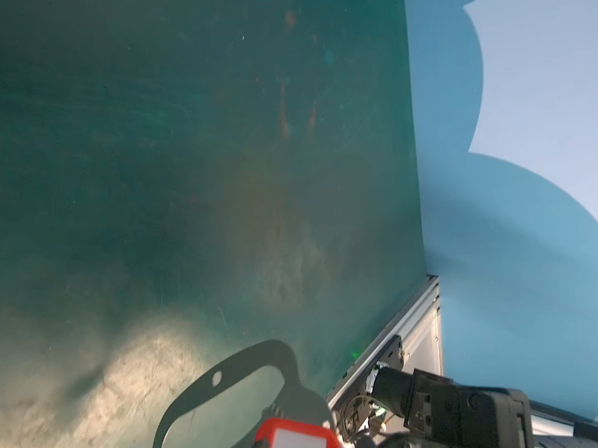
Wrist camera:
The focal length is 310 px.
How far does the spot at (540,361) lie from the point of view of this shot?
About 59.5 cm
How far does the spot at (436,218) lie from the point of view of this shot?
About 65.0 cm
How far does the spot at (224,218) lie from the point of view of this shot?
About 30.0 cm
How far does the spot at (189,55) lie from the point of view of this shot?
About 28.2 cm
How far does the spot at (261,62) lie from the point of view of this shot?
About 33.7 cm
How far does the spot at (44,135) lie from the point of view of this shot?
About 20.9 cm
